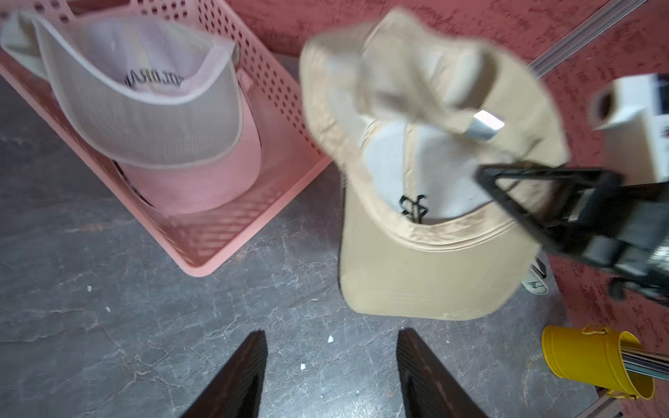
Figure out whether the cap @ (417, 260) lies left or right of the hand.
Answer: Right, I think.
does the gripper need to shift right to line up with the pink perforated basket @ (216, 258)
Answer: No.
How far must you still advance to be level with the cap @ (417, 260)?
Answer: 0.106 metres.
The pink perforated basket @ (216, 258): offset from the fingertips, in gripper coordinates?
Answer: Go 0.116 metres to the left, 0.062 metres down and 0.128 metres forward.
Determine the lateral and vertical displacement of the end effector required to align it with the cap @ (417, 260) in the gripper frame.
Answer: The alignment correction needed for the cap @ (417, 260) in the tool frame is 0.077 metres to the right and 0.047 metres down.
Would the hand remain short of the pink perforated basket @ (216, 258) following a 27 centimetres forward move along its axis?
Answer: No.
